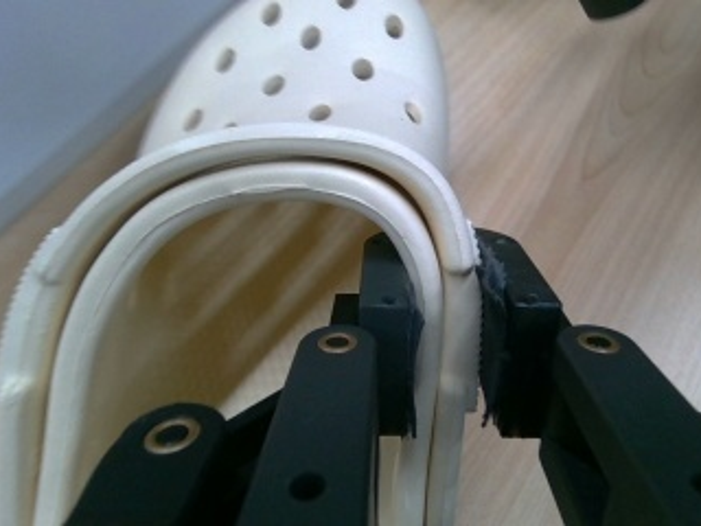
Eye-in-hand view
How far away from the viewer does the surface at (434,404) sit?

Roughly 8.8 cm

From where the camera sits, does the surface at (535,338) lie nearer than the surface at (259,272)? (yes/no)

Yes

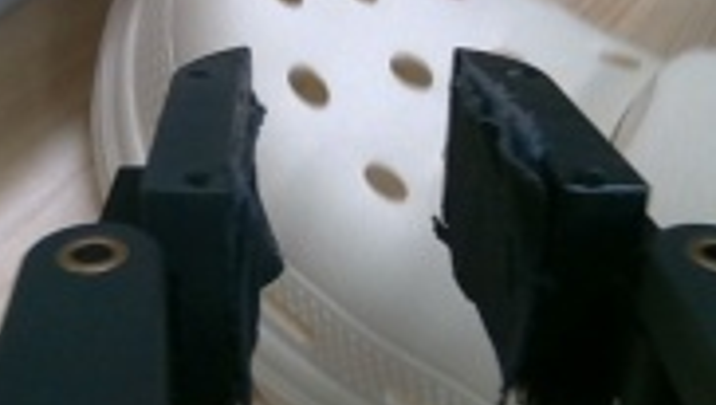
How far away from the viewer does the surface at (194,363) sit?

Roughly 8.0 cm

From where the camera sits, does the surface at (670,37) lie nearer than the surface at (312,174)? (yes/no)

No

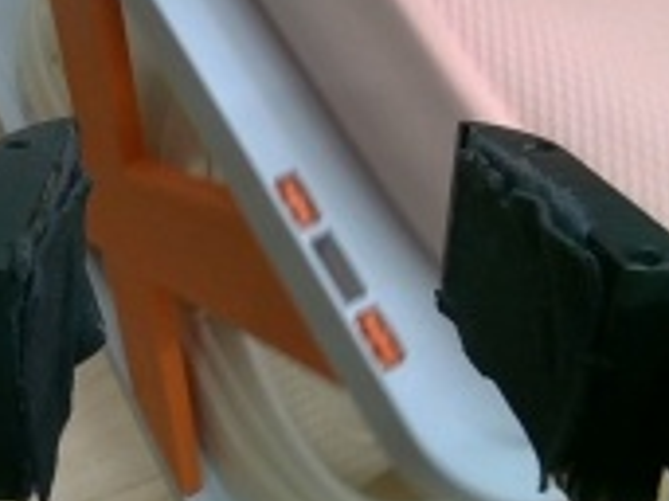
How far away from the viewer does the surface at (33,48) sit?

Roughly 29.5 cm

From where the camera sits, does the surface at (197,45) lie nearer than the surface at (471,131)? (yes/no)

No

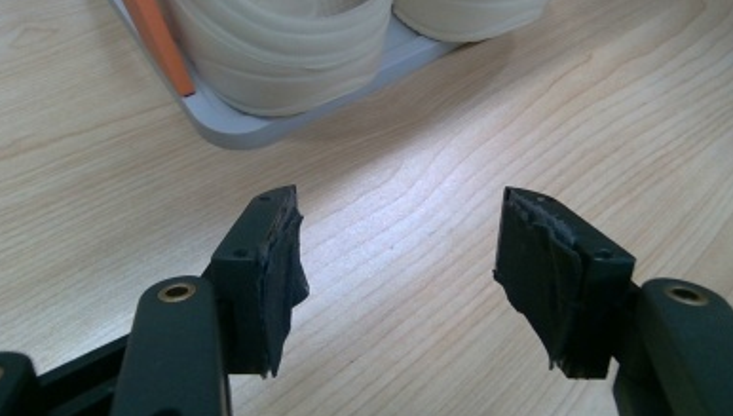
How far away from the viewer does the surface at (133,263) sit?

Roughly 15.7 cm

